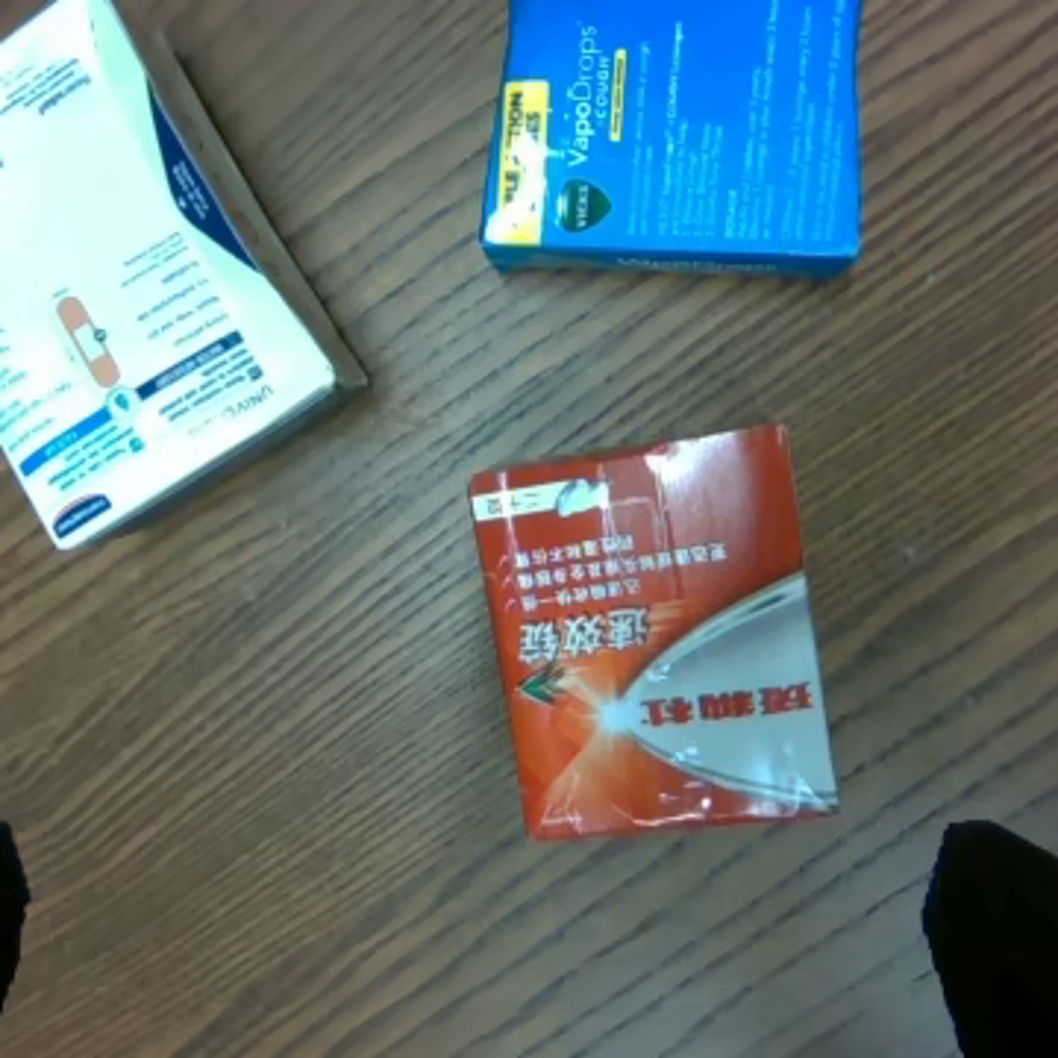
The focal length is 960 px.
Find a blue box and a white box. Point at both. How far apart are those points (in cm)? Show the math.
Blue box: pixel (677, 148), depth: about 20.4 cm
White box: pixel (74, 236), depth: about 22.0 cm
Gap in the image plane: about 13.7 cm
Depth gap = 22.0 - 20.4 = 1.6 cm
Total distance = sqrt(gap in the image plane^2 + depth gap^2) = sqrt(13.7^2 + 1.6^2) = 13.8 cm
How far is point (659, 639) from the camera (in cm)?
21.3
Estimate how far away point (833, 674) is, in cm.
23.6
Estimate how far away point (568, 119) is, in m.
0.21
